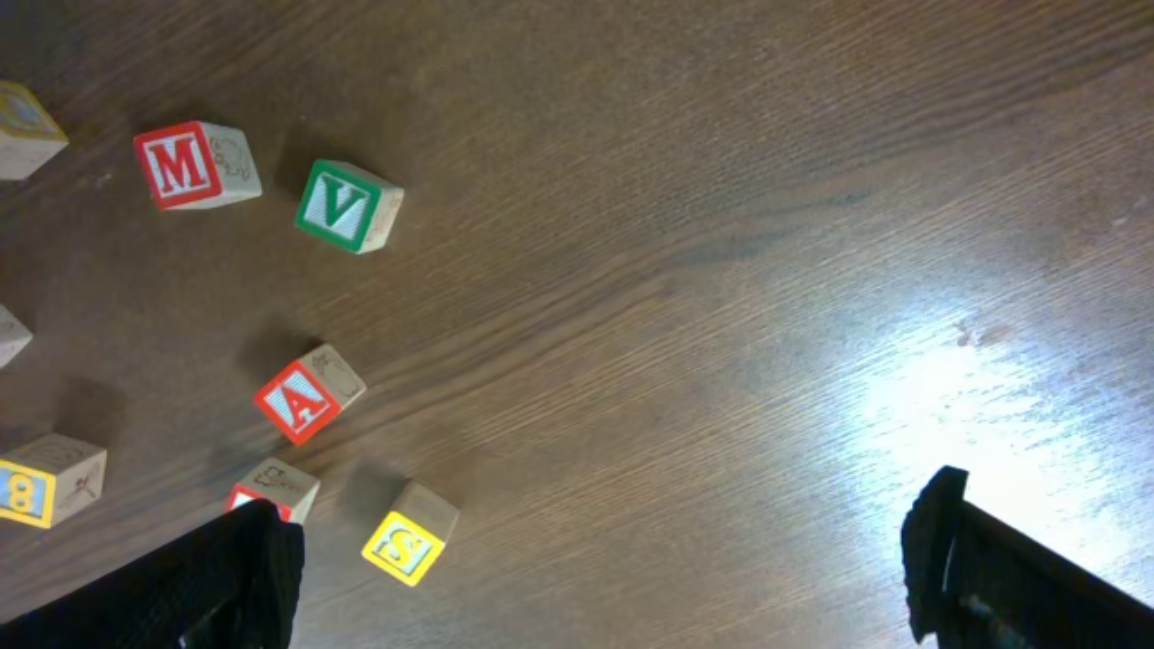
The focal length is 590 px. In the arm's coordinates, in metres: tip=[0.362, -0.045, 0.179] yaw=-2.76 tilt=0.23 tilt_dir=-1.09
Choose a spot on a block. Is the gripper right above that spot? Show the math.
Block: at (193, 154)
Where the gripper would land: (583, 317)
Offset right in the image ≈ -0.159 m
Offset up in the image ≈ 0.074 m
Image right, in the arm's axes = (cos(yaw), sin(yaw)) = (cos(-2.76), sin(-2.76)) = (-0.928, -0.372)
Image up, in the arm's axes = (-sin(yaw), cos(yaw)) = (0.372, -0.928)
Move = offset right · image right + offset up · image up = -0.159 · (-0.928, -0.372) + 0.074 · (0.372, -0.928) = (0.175, -0.010) m
New position = tip + move = (0.362, -0.045) + (0.175, -0.010) = (0.537, -0.055) m
Distance to move = √(0.175² + (-0.010)²) = 0.175 m
Lined up (within 0.02 m)? 0.175 ≥ 0.02, so no
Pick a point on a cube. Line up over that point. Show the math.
Cube: at (54, 469)
Where the gripper would land: (583, 317)
Offset right in the image ≈ -0.252 m
Offset up in the image ≈ -0.071 m
Image right, in the arm's axes = (cos(yaw), sin(yaw)) = (cos(-2.76), sin(-2.76)) = (-0.928, -0.372)
Image up, in the arm's axes = (-sin(yaw), cos(yaw)) = (0.372, -0.928)
Move = offset right · image right + offset up · image up = -0.252 · (-0.928, -0.372) + (-0.071) · (0.372, -0.928) = (0.207, 0.160) m
New position = tip + move = (0.362, -0.045) + (0.207, 0.160) = (0.569, 0.115) m
Distance to move = √(0.207² + 0.160²) = 0.262 m
Already lined up (within 0.02 m)? 0.262 ≥ 0.02, so no
